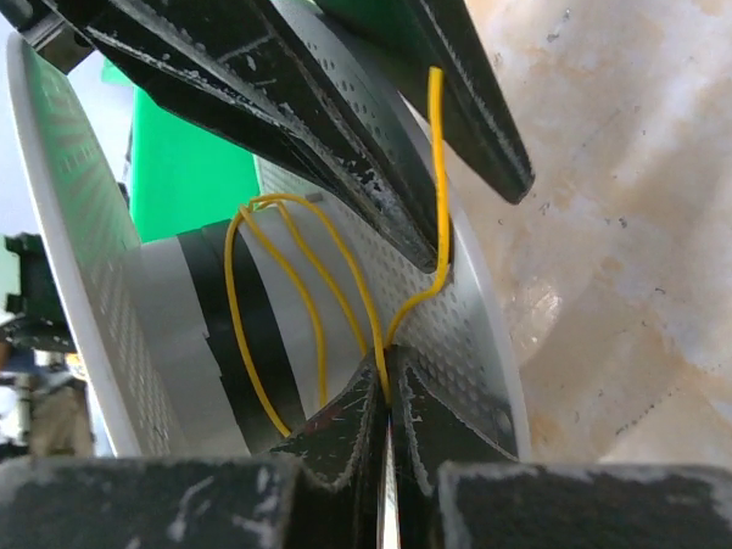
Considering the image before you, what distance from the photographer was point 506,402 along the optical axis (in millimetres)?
100

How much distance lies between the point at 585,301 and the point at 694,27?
7.9 centimetres

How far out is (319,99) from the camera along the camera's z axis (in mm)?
88

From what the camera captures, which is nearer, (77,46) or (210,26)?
(210,26)

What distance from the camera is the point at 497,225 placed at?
0.19m

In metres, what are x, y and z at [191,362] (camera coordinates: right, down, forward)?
(-0.046, 0.023, 0.143)

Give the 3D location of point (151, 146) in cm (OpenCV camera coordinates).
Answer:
(-12.3, -7.3, 31.3)

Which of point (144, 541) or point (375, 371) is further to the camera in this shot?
point (375, 371)

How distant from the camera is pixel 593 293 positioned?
0.504 ft

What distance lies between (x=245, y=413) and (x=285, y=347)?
2.1 cm

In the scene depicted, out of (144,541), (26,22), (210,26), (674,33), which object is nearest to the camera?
(144,541)

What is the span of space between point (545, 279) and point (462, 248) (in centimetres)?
8.2

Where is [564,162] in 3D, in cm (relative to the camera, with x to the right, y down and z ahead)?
(6.3, -3.5, 16.3)

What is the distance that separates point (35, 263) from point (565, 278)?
0.41 m

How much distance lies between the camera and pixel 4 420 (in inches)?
99.34

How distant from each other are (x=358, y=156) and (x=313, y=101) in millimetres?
12

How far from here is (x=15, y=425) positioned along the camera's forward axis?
2.51m

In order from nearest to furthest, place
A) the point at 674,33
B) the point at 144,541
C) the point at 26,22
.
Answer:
the point at 144,541, the point at 26,22, the point at 674,33

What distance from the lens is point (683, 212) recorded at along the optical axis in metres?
0.13

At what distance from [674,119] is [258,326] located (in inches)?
4.95

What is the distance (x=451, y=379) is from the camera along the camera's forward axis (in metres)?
0.12

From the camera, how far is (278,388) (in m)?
0.15

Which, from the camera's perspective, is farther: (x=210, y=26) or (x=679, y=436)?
(x=679, y=436)
